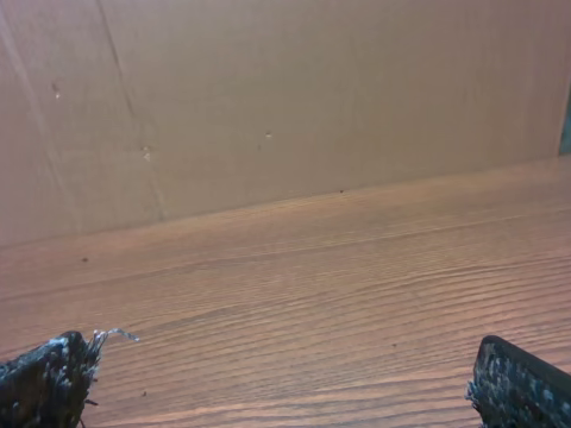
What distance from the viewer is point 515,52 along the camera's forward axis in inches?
22.19

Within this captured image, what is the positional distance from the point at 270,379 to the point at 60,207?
0.496m

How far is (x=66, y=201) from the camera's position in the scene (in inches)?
24.69

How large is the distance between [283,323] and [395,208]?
0.268 metres

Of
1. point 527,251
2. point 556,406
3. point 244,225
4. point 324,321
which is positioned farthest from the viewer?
point 244,225

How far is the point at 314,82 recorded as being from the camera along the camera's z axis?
570 millimetres

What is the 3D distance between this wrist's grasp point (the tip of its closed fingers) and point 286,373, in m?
0.247

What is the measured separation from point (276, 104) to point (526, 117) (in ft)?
1.303

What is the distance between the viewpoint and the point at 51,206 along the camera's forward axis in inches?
24.75

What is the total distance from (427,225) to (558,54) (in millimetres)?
345

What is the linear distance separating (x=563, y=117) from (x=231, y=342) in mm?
618

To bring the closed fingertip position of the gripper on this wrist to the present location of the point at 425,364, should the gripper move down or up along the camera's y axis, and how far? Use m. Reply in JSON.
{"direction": "down", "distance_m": 0.086}

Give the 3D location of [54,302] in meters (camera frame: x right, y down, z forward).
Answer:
(-0.283, 0.109, 0.473)

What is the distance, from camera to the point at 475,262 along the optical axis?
16.36 inches

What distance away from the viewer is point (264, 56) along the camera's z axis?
0.552 meters

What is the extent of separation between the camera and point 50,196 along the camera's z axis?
0.622 m

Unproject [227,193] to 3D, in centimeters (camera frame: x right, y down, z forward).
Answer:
(-9.4, -3.4, 63.4)

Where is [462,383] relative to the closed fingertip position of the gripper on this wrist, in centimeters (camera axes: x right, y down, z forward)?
(13.2, 9.3, 19.1)

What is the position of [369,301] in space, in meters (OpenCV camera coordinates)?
(0.084, 0.088, 0.387)

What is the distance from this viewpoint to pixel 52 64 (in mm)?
545

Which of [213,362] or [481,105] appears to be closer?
[213,362]

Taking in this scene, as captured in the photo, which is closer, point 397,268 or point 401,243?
point 397,268

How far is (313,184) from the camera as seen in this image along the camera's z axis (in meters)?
0.635

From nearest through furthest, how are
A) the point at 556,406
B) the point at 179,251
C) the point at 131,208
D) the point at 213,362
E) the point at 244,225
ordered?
the point at 556,406 → the point at 213,362 → the point at 179,251 → the point at 244,225 → the point at 131,208

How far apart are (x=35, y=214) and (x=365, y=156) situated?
1.801 ft

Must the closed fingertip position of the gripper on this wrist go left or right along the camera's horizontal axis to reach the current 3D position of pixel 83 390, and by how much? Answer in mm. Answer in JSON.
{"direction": "left", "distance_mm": 49}

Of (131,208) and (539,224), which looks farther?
(131,208)
